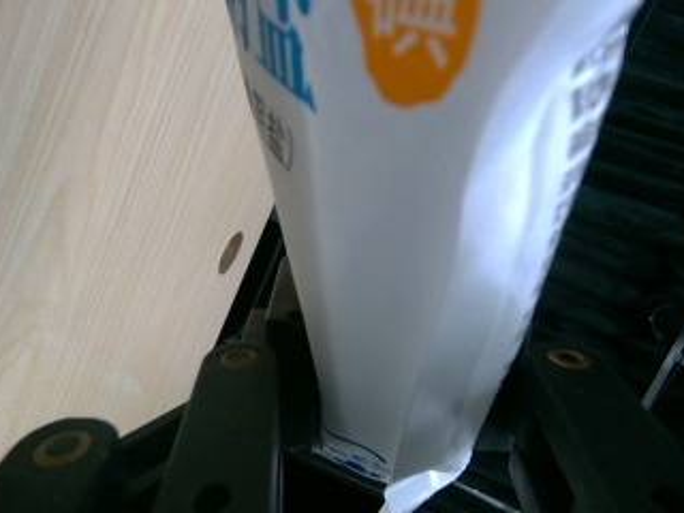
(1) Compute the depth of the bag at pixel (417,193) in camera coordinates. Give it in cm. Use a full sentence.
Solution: The camera is separated from the bag at pixel (417,193) by 4.9 cm.
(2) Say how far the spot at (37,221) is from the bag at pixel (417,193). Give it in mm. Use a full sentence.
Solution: The spot at (37,221) and the bag at pixel (417,193) are 208 mm apart.
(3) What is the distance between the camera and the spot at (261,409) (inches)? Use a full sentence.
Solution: Measured from the camera, the spot at (261,409) is 2.4 in away.
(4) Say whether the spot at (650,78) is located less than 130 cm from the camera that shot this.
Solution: No.
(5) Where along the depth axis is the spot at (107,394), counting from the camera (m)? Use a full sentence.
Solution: The spot at (107,394) appears at a camera distance of 0.340 m.
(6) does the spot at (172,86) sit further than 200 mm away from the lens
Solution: Yes.
